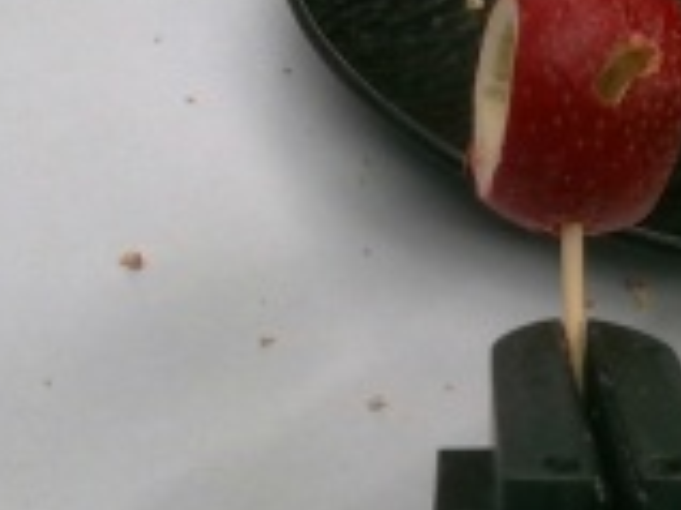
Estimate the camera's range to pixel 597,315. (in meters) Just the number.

0.174

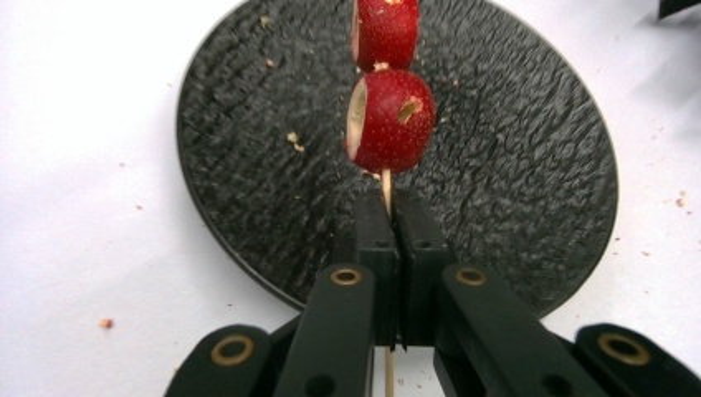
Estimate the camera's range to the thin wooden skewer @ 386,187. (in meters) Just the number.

0.107

